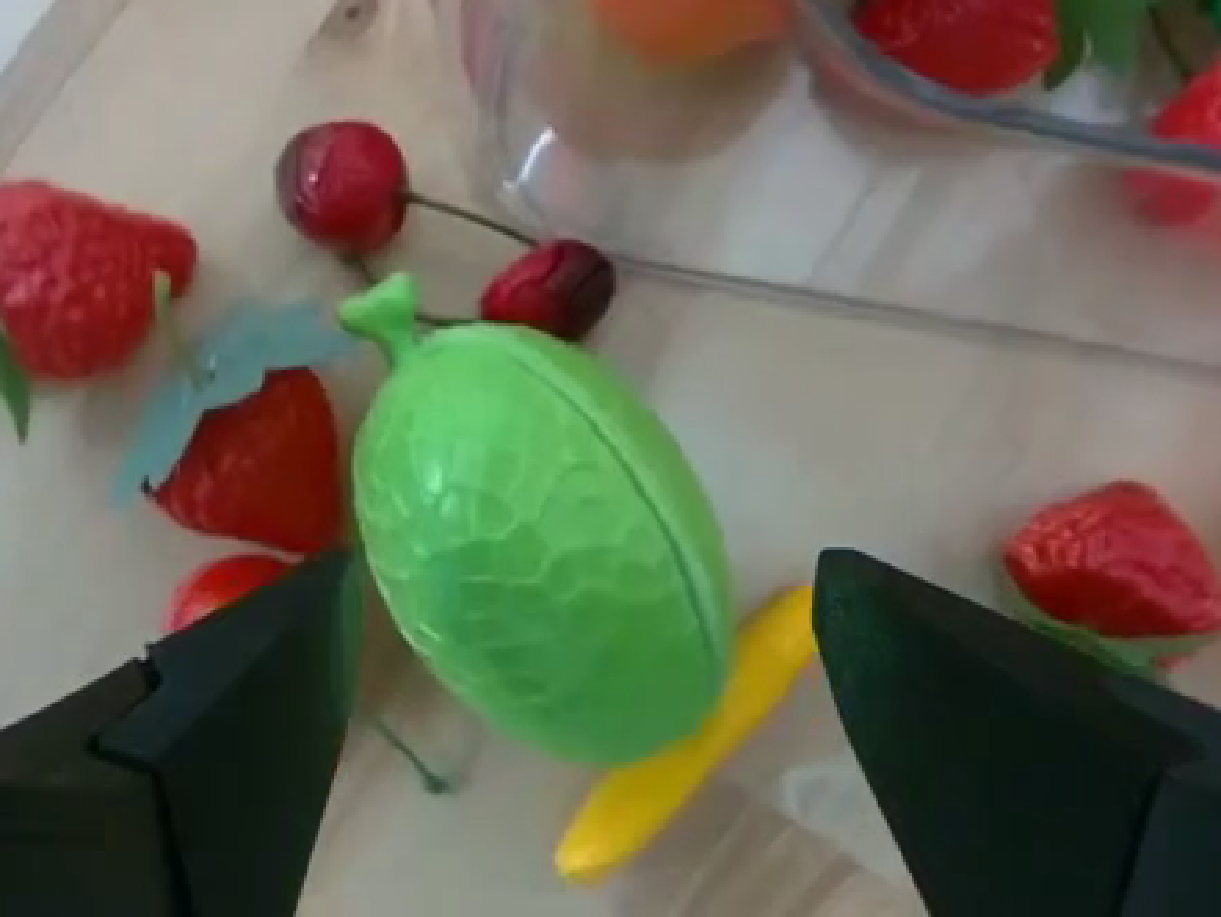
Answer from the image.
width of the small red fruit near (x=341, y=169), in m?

Maybe 0.022 meters.

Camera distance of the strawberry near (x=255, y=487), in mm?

Depth: 133 millimeters.

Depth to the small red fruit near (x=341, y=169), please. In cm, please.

Close to 14.8 centimeters.

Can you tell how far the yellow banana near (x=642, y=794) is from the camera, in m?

Somewhere near 0.148 meters.

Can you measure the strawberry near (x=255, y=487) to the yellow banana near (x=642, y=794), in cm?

8.1 centimeters or so.

